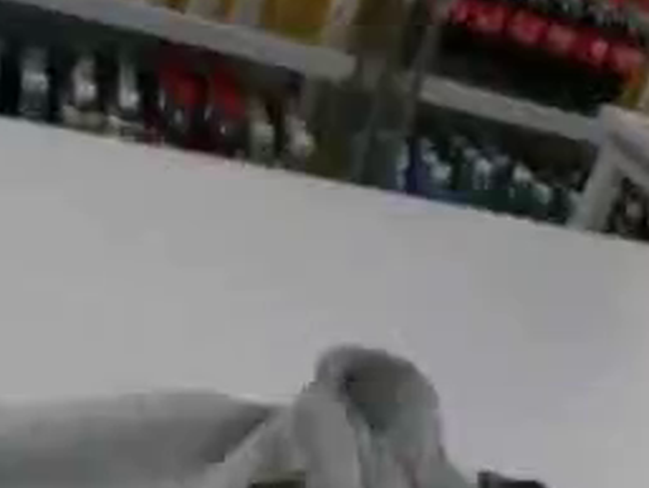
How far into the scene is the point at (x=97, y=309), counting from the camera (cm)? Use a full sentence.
The point at (x=97, y=309) appears at a camera distance of 38.0 centimeters.
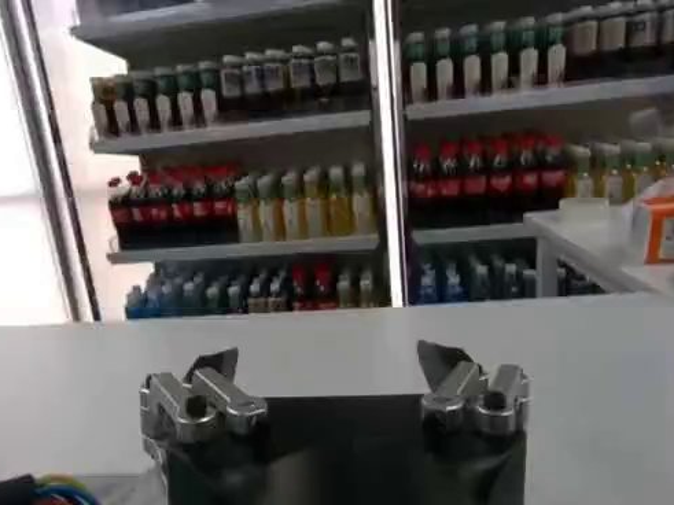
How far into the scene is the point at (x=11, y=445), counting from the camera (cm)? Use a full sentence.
The point at (x=11, y=445) appears at a camera distance of 38.6 centimeters.
